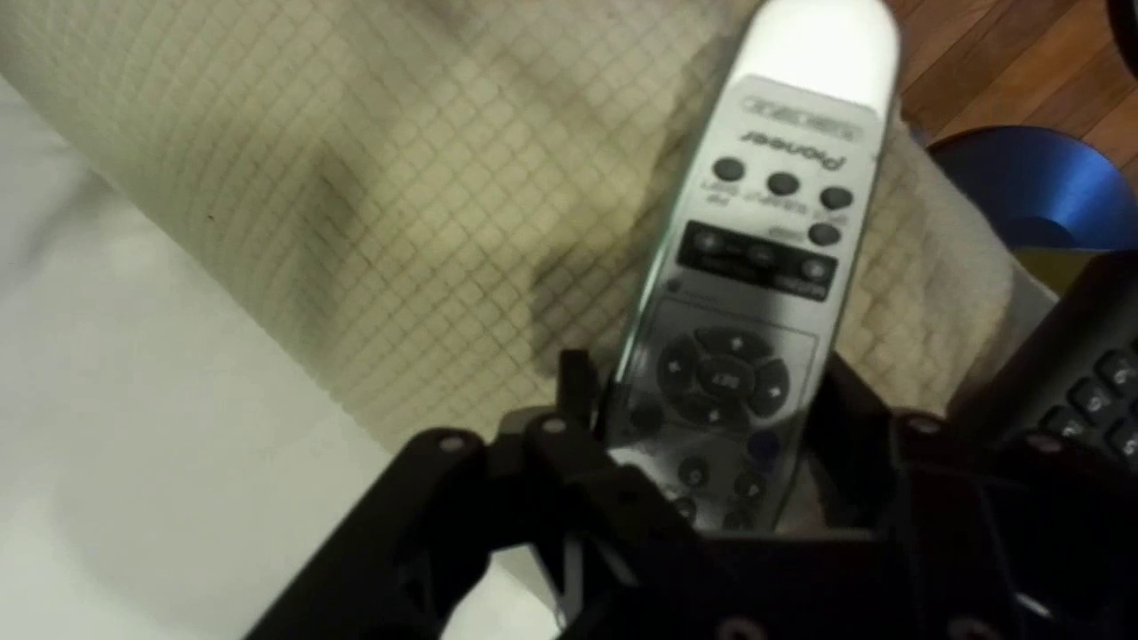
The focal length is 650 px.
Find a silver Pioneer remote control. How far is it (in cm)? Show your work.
Location: (717, 376)
Edges: (667, 227), (847, 282)
Size in pixels = √((847 - 667)² + (282 - 227)²) = 188 px
Physical size ≈ 4.0 cm
Depth = focal length · physical size / size in pixels = 650 · 4.0 / 188 = 13.8 cm
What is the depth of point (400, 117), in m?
0.160
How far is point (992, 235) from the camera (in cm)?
20.7
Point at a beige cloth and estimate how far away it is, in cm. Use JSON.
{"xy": [401, 156], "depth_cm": 16.2}
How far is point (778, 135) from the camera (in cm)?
14.2
